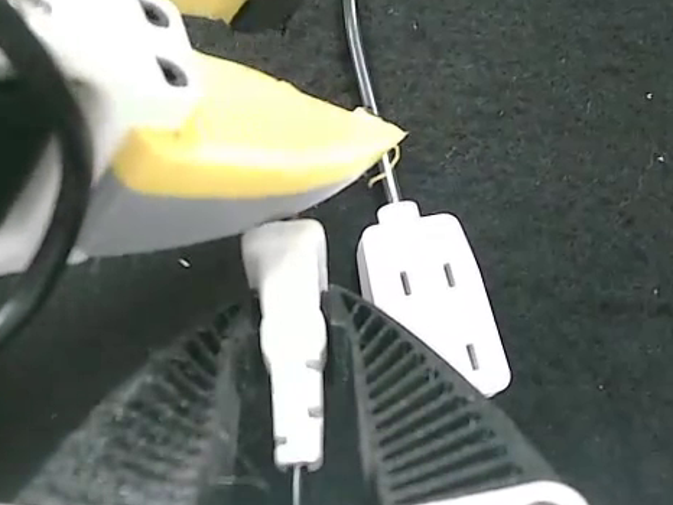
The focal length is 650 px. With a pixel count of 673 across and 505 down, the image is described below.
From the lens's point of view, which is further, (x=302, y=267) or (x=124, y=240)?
(x=302, y=267)

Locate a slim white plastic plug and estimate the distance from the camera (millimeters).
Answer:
[292, 364], 114 millimeters

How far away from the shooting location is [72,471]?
84 mm

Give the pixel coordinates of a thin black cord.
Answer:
[351,16]

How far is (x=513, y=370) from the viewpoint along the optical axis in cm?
18.5

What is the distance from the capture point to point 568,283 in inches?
7.68

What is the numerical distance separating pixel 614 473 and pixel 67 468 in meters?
0.148

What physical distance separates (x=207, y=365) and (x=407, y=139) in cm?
12.1

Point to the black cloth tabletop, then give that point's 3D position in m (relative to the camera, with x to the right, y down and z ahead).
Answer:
(643, 175), at (0.099, -0.025, 0.209)

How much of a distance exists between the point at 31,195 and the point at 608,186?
0.587 ft

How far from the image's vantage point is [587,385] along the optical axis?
186 millimetres

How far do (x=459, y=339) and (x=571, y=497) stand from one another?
0.293ft

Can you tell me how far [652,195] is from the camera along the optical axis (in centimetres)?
20.7

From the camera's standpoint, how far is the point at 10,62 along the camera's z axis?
0.062 metres

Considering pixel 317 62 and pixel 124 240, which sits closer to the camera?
pixel 124 240

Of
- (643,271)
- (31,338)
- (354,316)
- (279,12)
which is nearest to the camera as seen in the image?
(354,316)

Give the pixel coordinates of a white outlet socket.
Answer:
(436, 295)

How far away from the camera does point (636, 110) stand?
0.713ft

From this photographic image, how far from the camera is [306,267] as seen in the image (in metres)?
0.121

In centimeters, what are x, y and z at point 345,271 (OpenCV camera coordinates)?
(0.3, 0.6, 19.0)

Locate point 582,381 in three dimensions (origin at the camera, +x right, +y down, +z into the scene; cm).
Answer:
(6.9, 3.6, 18.6)
